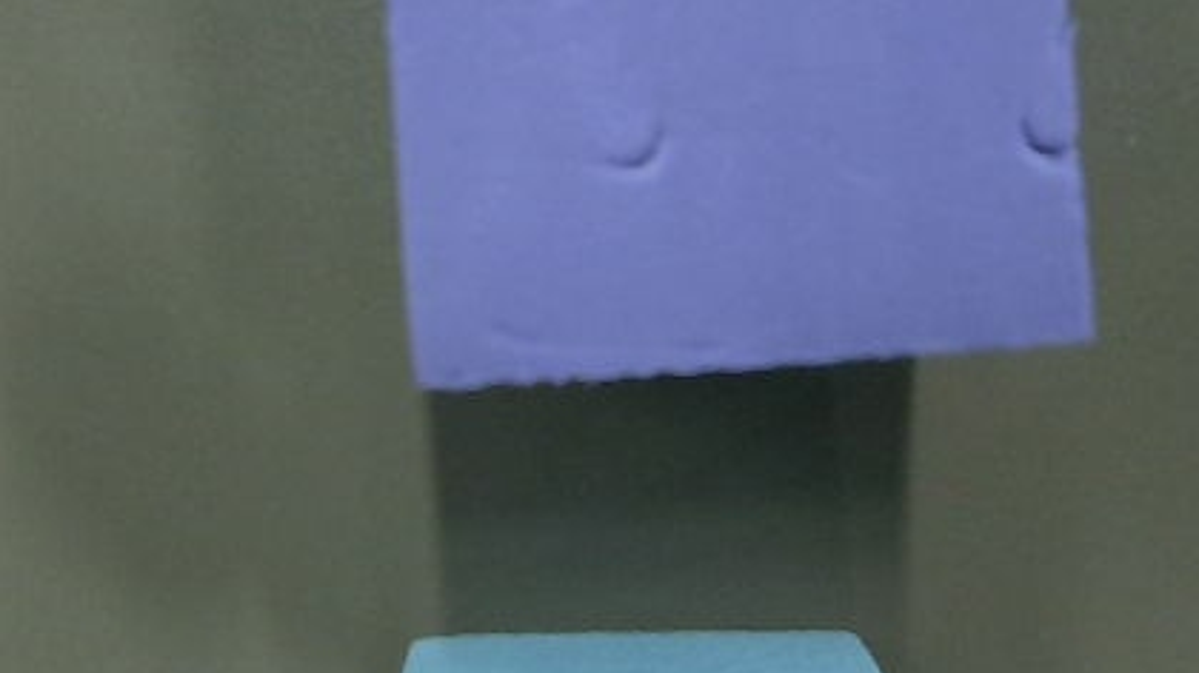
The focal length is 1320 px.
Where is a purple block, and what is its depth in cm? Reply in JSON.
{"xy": [737, 41], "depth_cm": 12.1}
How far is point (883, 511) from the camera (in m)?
0.186
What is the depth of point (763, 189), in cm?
12.1
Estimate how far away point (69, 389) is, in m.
0.187
